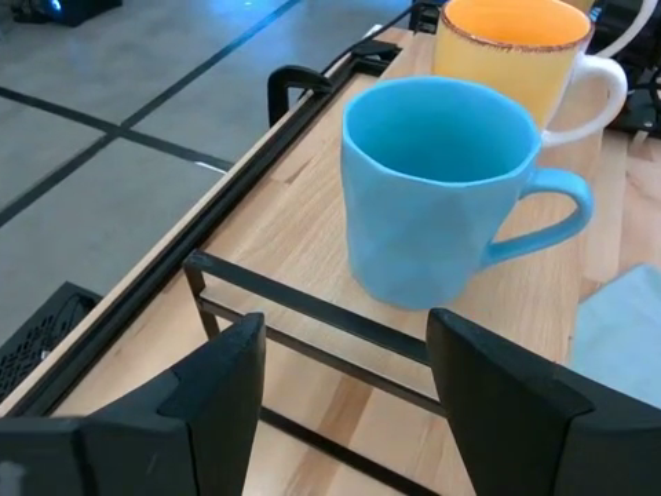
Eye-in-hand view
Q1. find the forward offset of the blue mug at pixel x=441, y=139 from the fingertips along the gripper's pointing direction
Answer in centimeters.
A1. 14.3 cm

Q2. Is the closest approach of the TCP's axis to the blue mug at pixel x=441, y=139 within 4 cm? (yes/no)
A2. no

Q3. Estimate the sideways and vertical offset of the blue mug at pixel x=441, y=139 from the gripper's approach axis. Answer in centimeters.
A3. 6.2 cm right, 3.1 cm up

